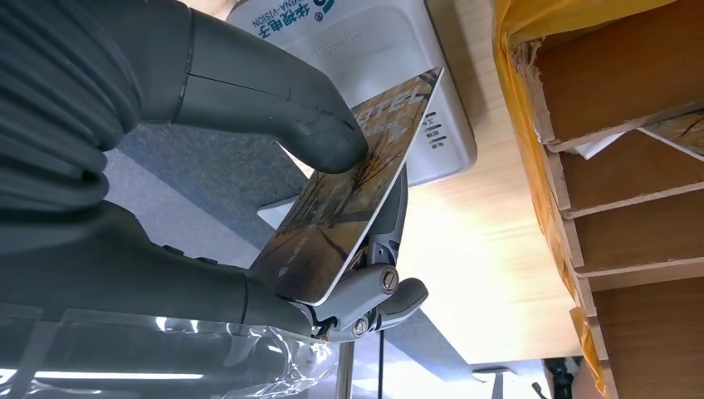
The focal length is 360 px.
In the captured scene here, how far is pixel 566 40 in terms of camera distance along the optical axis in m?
0.133

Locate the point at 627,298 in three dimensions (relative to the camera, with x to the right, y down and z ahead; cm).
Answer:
(13.7, 4.7, 17.5)

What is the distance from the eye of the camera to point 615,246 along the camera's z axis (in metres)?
0.127

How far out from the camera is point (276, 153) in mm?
1308

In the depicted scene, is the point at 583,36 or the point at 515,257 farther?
the point at 515,257

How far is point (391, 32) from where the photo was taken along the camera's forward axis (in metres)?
0.142

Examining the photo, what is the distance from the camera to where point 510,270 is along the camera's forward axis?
326 mm

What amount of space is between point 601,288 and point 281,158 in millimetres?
1228

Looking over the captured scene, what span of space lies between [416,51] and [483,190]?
0.132 m

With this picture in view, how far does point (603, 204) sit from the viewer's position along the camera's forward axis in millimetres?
115

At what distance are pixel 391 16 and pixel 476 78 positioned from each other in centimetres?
6.9

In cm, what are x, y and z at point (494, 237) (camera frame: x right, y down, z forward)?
(11.6, 2.7, 28.9)

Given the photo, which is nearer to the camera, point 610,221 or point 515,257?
point 610,221

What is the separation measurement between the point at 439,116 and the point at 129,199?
1.846 meters

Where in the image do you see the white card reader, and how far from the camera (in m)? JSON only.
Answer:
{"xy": [390, 59], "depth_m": 0.149}

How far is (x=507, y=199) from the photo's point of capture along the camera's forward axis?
253 mm

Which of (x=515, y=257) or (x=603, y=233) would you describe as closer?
(x=603, y=233)

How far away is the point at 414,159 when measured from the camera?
189 mm
